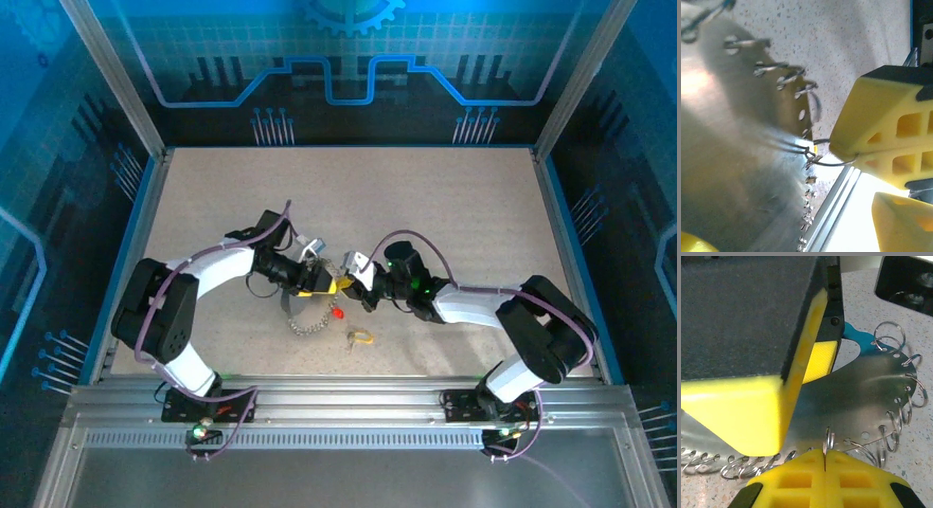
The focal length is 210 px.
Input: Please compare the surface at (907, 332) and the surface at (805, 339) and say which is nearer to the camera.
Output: The surface at (805, 339)
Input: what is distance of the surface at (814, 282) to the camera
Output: 5.4 cm
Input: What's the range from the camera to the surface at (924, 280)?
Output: 8.7 cm
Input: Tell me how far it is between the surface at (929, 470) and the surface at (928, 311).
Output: 13.9 cm
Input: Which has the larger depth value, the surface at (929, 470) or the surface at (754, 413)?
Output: The surface at (929, 470)
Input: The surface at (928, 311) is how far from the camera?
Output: 10.9 cm
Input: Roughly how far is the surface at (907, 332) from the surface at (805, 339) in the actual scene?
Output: 27.4 cm
